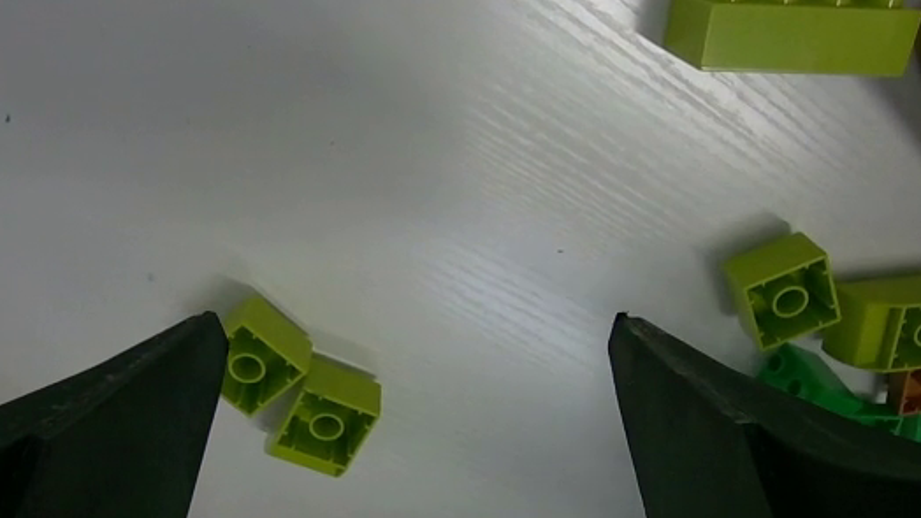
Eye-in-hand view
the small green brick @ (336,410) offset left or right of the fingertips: Left by 0.034 meters
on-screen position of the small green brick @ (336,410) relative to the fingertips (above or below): Below
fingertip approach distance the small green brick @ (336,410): 0.038 meters
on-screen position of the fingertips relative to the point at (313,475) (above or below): Above
